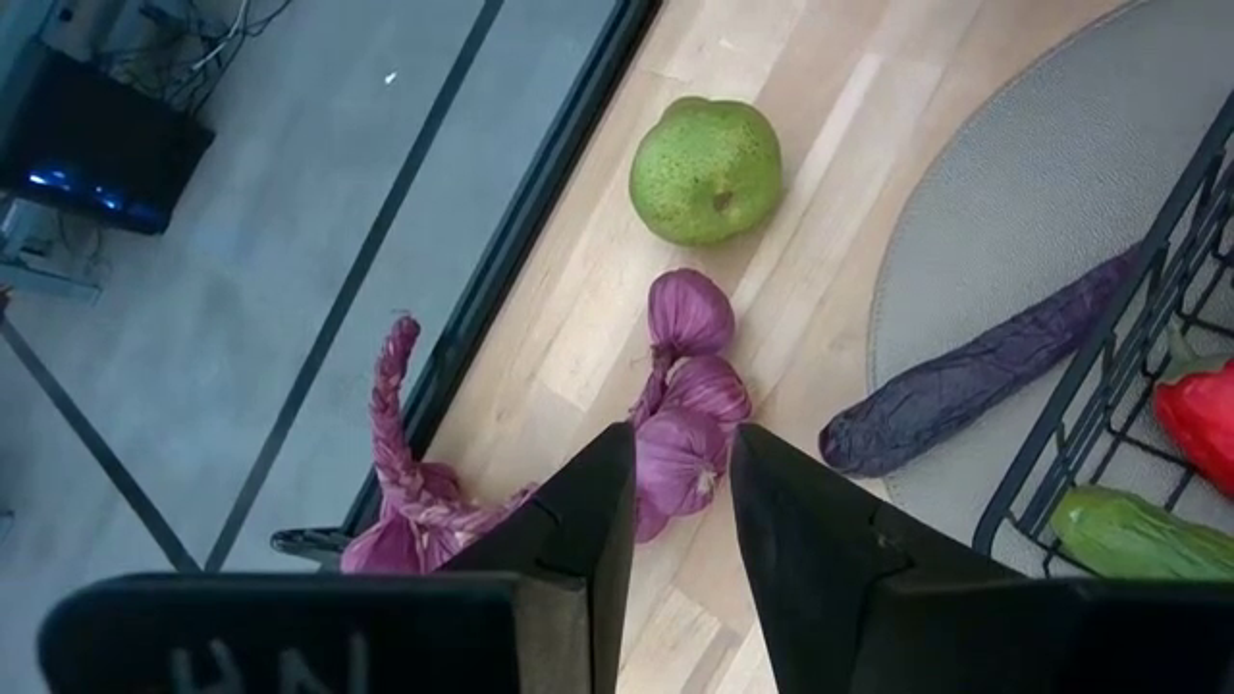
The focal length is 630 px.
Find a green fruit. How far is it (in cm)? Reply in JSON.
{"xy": [704, 172], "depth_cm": 31.1}
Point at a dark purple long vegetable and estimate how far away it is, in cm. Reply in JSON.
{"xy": [932, 401], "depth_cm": 27.1}
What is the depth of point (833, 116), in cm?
35.8
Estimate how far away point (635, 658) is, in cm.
34.0
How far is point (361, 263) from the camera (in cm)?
192.1
